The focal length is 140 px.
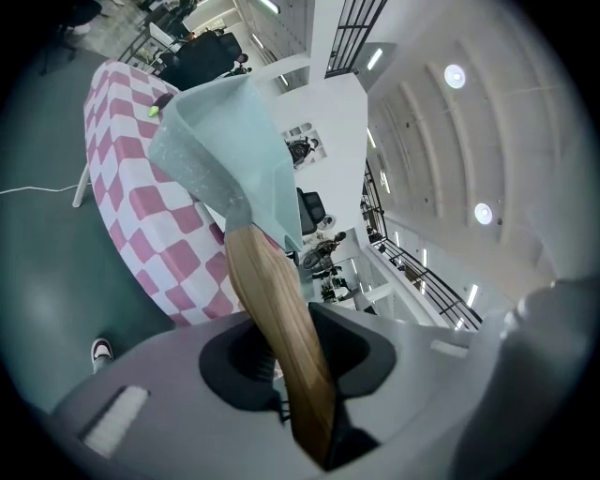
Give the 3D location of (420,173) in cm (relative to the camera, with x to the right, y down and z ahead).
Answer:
(559.2, -289.2, 481.1)

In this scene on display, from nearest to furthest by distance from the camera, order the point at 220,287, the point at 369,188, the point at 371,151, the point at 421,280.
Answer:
the point at 220,287
the point at 421,280
the point at 369,188
the point at 371,151

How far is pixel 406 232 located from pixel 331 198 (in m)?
5.51

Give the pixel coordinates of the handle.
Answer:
(282, 320)

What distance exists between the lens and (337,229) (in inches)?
157.37

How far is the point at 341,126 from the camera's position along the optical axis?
2893mm

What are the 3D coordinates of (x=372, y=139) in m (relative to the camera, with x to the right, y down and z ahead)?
(4.188, -5.407, 6.234)

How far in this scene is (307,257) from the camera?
3.17 meters

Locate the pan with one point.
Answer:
(226, 151)

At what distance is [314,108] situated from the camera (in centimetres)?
270.7

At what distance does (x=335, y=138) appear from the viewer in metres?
3.00

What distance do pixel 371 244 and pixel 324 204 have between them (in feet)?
12.00

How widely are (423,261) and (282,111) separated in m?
8.02

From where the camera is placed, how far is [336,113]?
2.77m

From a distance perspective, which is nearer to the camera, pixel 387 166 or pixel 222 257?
pixel 222 257

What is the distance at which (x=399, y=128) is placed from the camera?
4600 millimetres

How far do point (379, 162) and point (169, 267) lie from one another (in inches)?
367.34

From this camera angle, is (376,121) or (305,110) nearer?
(305,110)

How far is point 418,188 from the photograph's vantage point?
5.29m
